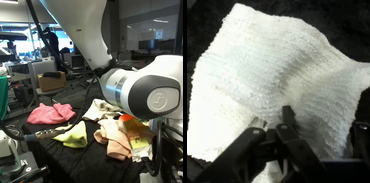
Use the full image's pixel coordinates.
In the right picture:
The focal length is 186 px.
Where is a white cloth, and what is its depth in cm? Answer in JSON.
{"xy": [257, 63], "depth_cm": 14.7}
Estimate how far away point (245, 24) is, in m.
0.151
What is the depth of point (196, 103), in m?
0.160
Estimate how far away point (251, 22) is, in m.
0.151
